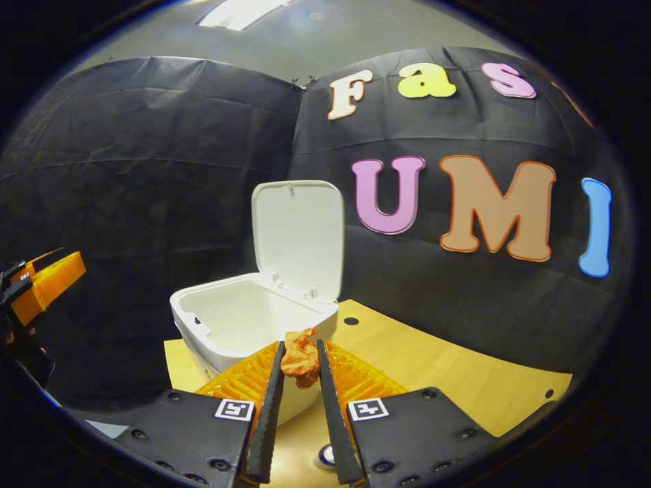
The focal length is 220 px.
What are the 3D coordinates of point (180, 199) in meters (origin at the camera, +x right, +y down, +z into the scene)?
(-0.626, -0.242, 0.820)

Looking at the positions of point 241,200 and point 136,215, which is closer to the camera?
point 136,215

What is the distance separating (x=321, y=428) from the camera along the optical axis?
0.954ft

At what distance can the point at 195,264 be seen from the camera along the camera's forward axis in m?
0.940

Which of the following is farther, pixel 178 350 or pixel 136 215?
pixel 136 215

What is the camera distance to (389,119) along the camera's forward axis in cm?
70.3

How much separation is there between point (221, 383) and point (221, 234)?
42.53 inches

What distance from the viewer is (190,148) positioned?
31.11 inches

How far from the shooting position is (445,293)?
0.667 m

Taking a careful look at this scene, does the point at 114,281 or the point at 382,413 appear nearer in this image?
the point at 382,413

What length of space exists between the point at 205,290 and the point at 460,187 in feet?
2.395

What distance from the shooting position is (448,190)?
2.029 feet

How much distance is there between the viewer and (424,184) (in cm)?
66.4

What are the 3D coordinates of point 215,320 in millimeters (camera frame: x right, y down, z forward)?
(-186, 146, 327)

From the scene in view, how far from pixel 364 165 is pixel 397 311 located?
0.637 meters

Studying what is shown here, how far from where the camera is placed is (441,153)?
1.976 feet

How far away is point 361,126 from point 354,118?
61 millimetres

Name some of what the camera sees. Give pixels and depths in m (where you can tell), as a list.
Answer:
- can [325,455]
- worktop [449,379]: 0.413 m
- bin [251,325]
- crumpled paper [299,357]: 0.115 m
